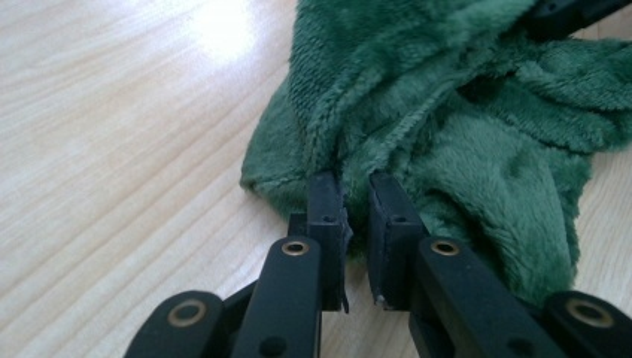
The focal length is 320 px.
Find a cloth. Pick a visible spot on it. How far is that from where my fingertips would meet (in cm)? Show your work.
Where the fingertips would meet: at (343, 200), depth ≈ 11.4 cm
Cloth: at (447, 127), depth ≈ 12.0 cm
Ahead = object depth - fingertip depth = 12.0 - 11.4 = 0.6 cm
Right of the fingertips ≈ 3.9 cm
Down from the fingertips ≈ -2.7 cm
Total distance = √(ahead² + right² + down²) = √(0.6² + 3.9² + (-2.7)²) = 4.8 cm
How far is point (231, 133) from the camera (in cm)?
15.0
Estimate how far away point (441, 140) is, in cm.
11.4
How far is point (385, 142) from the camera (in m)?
0.099
